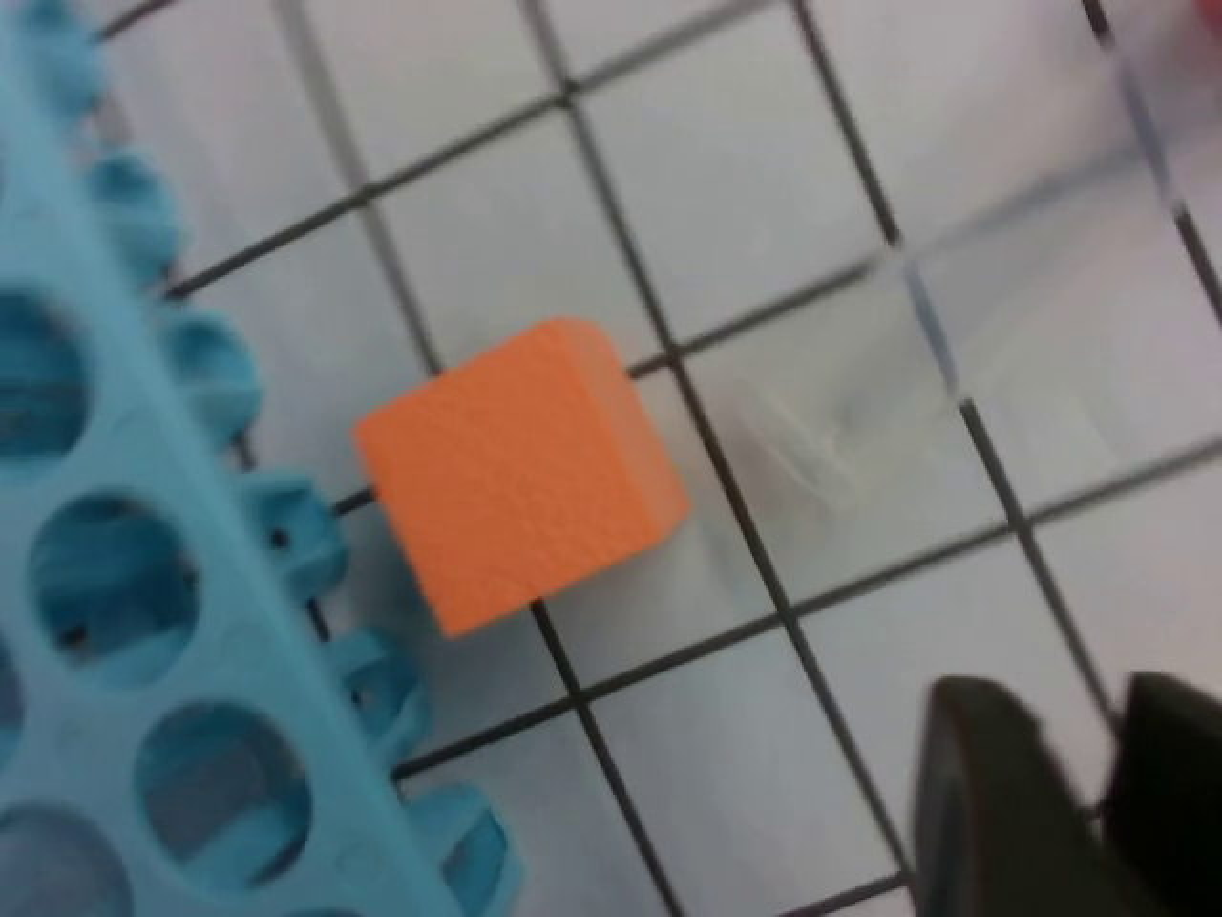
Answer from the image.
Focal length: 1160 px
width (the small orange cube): 4.4cm.
